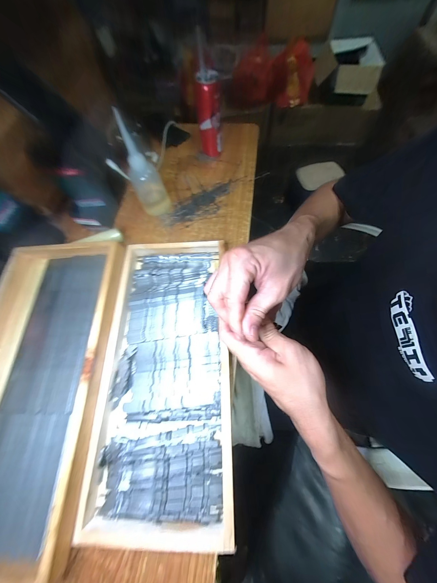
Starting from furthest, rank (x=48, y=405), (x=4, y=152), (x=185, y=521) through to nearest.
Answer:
1. (x=4, y=152)
2. (x=48, y=405)
3. (x=185, y=521)

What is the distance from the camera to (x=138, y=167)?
14.86 inches

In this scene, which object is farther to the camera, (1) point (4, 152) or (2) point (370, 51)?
(2) point (370, 51)

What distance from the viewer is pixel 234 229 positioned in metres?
0.428

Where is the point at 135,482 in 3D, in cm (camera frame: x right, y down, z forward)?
(-11.1, 25.5, 26.0)

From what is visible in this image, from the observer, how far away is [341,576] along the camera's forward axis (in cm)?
45.5

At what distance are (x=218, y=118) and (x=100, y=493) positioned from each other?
0.722 meters

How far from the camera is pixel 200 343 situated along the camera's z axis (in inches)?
12.80

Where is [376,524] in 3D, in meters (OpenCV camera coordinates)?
(0.159, 0.234, 0.196)

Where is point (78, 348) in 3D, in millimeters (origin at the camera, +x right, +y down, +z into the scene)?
(-227, 92, 316)

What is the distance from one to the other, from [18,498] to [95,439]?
9.5 cm

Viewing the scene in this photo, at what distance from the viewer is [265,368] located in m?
0.206

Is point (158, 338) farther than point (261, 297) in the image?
Yes

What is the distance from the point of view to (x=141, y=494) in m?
0.256

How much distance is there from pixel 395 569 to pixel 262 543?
0.496 m

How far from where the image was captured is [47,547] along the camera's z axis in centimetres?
21.1

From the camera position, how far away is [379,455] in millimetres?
342

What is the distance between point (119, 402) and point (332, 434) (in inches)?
11.38

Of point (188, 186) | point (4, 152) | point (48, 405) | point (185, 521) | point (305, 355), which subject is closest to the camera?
point (305, 355)

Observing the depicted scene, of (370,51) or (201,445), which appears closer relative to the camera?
(201,445)

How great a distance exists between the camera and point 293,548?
0.491m

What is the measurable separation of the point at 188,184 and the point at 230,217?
0.497 ft

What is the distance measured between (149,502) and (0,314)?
0.379 metres
